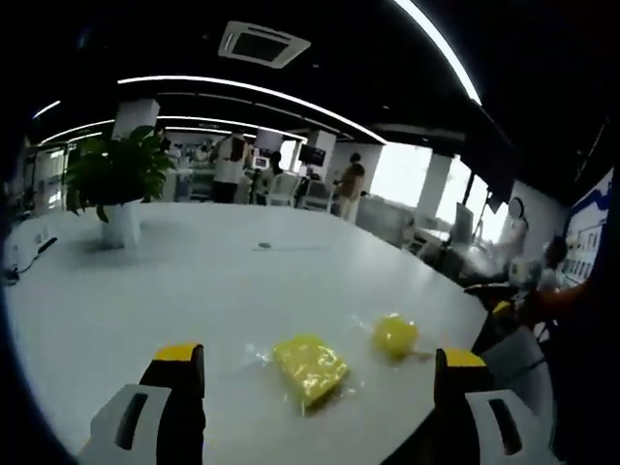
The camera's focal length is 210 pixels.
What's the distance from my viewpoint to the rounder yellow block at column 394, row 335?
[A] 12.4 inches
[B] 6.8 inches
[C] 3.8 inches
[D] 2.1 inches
[A] 12.4 inches
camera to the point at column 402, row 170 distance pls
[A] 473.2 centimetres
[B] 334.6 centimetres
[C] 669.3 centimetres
[A] 473.2 centimetres
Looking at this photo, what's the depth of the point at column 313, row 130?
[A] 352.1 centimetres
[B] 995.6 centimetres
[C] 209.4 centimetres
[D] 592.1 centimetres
[D] 592.1 centimetres
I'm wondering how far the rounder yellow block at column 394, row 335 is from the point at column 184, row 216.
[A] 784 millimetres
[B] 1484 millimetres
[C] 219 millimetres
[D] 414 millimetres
[A] 784 millimetres
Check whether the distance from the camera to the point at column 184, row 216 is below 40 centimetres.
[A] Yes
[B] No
[B] No
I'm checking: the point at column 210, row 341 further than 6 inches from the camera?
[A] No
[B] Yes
[B] Yes
